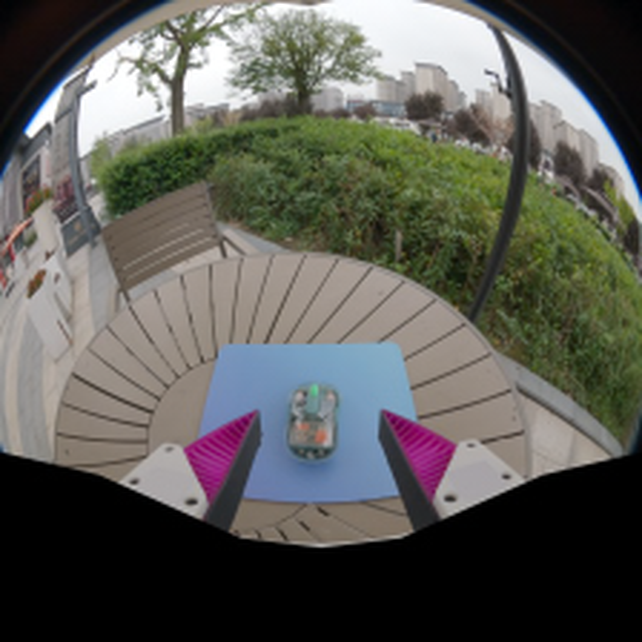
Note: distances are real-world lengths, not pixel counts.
Query: I want to know how far pixel (336, 333) is from pixel (285, 207).
Result: About 205.0 cm.
Query: Pixel (445, 462) from pixel (345, 319), distance?
Result: About 31.7 cm.
Query: Quick one: pixel (345, 319) nearer the lens than pixel (439, 282)? Write 1 for yes and 0 for no.
Result: 1
Query: Which is closer: pixel (382, 305), pixel (285, 207)?
Result: Pixel (382, 305).
Query: Quick one: pixel (256, 517) nearer the lens than pixel (336, 333)? Write 1 for yes and 0 for no.
Result: 1
Query: Range to pixel (445, 462)?
Result: About 8.5 cm.
Query: Please estimate how far pixel (439, 282) lies from pixel (256, 517).
Result: About 153.7 cm.
